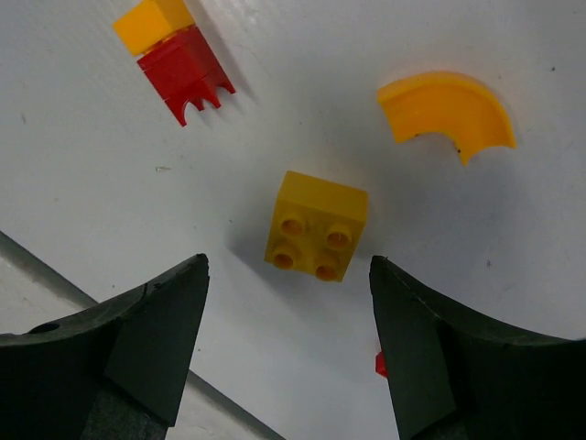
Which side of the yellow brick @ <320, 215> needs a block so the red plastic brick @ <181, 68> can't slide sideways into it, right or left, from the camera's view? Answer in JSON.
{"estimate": "left"}

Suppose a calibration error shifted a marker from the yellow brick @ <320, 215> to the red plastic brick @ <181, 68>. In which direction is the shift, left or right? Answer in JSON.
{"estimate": "left"}

